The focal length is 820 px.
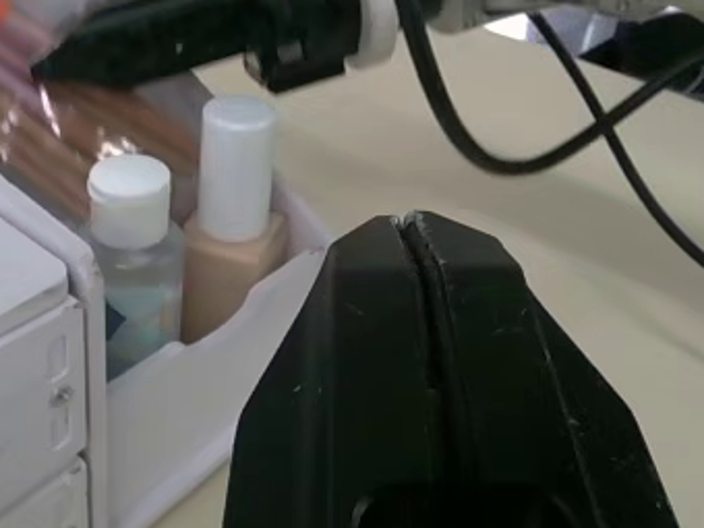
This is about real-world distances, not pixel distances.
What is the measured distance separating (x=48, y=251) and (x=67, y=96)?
9.2 centimetres

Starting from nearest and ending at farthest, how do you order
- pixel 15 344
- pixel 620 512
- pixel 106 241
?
pixel 620 512, pixel 15 344, pixel 106 241

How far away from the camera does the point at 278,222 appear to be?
28.8 cm

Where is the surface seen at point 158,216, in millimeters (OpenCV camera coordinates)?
(-55, -14, 232)

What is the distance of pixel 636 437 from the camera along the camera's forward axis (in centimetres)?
6.7

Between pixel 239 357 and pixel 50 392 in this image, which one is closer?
pixel 50 392

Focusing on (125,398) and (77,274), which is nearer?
(77,274)

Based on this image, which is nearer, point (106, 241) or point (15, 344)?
point (15, 344)

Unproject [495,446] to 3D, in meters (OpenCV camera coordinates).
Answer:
(0.011, 0.013, 0.063)

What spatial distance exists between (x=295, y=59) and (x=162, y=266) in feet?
0.265

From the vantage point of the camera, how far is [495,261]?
7.9 cm

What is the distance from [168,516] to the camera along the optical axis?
0.274 metres

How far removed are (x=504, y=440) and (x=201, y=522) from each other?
229 millimetres

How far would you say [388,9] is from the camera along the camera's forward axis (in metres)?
0.256

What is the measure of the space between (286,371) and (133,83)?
0.697 feet

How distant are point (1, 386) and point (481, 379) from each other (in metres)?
0.138

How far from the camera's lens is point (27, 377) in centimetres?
18.1

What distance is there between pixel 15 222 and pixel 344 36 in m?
0.124

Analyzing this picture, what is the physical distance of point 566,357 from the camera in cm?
7.1

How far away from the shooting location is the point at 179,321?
25.9cm

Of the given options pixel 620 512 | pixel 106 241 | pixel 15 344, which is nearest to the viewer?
pixel 620 512

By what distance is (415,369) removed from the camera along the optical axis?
0.067 m

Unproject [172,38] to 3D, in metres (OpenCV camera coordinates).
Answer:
(-0.057, -0.072, 0.252)
